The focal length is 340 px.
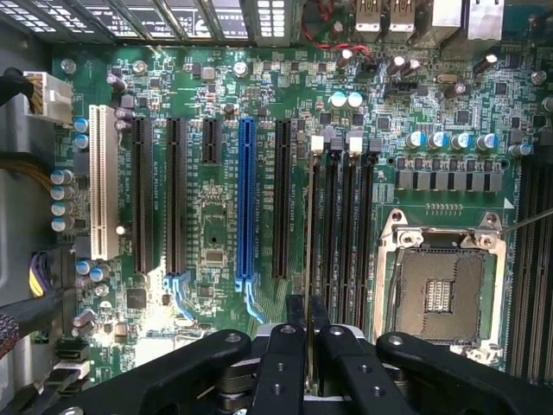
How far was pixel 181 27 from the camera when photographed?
0.178m

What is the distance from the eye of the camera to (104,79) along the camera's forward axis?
0.194m

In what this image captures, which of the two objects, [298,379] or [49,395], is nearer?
[298,379]

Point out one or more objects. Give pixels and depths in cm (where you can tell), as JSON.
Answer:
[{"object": "square silver CPU socket", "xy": [437, 281], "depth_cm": 20.1}, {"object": "ram", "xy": [309, 225]}]

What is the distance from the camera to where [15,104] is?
0.178 m

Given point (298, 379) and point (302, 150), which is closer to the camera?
point (298, 379)

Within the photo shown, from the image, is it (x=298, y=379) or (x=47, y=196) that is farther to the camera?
(x=47, y=196)

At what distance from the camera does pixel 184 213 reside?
19.6 cm

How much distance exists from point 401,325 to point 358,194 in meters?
0.083

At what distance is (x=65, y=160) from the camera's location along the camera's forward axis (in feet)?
0.646

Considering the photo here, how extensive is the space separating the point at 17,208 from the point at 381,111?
0.679 ft

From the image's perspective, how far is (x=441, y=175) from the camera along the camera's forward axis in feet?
0.627

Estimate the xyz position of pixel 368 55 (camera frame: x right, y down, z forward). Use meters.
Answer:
(0.047, -0.079, 0.171)

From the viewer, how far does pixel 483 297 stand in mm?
202

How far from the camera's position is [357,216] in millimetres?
198

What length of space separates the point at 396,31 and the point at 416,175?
0.255 feet

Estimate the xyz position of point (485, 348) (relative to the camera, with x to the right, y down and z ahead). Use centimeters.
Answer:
(12.7, 8.3, 20.3)

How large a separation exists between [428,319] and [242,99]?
170 millimetres
